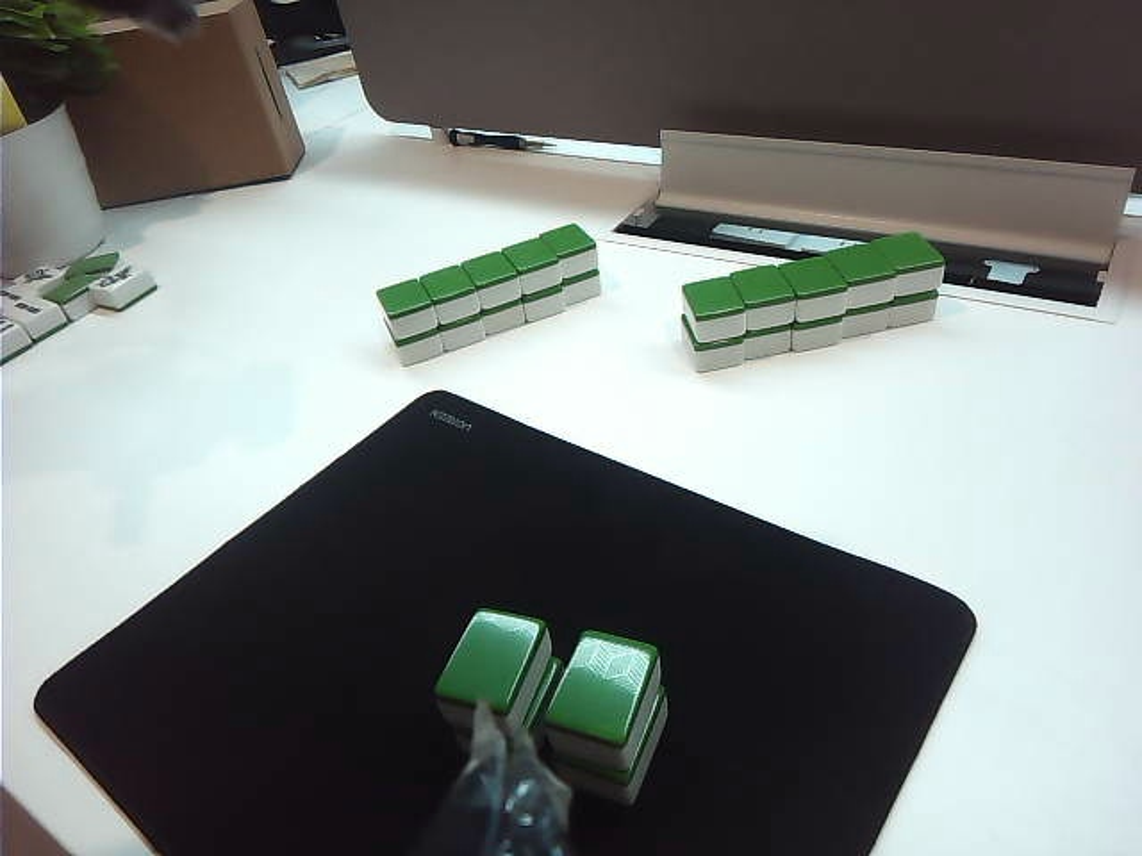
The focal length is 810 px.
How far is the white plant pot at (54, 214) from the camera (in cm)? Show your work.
Physical span ≈ 12.7 cm
Edges: (22, 129), (57, 263)
Span in pixels = √((57 − 22)² + (263 − 129)²) = 138 px
Distance from the camera = focal length × physical span ÷ span in pixels = 810 × 12.7 ÷ 138 = 74.5 cm
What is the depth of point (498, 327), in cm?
61.0
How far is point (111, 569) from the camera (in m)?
0.469
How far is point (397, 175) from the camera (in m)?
0.893
